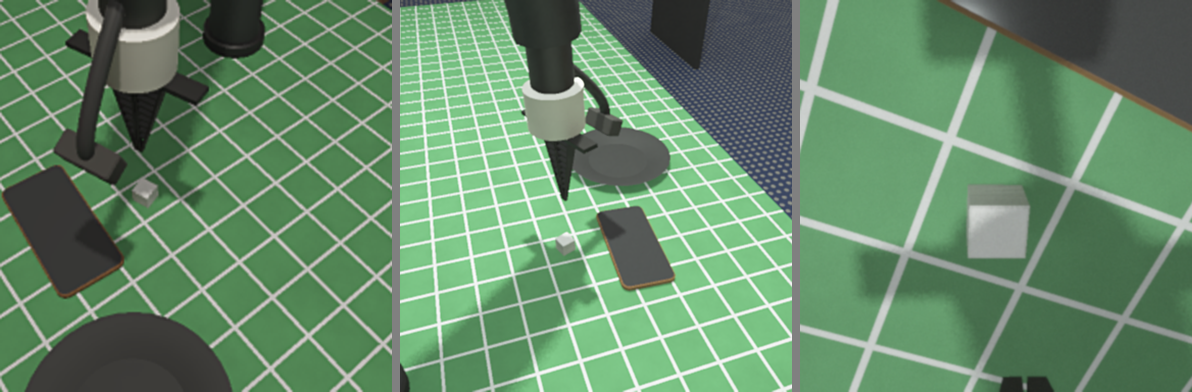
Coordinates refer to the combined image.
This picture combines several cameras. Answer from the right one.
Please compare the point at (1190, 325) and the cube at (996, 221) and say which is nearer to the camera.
The cube at (996, 221).

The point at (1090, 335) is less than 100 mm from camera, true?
Nope.

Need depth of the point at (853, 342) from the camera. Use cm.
20.2 cm.

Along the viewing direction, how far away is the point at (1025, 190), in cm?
18.0 cm.

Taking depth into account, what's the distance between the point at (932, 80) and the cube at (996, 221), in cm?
5.4 cm.

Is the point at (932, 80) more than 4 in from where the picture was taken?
Yep.

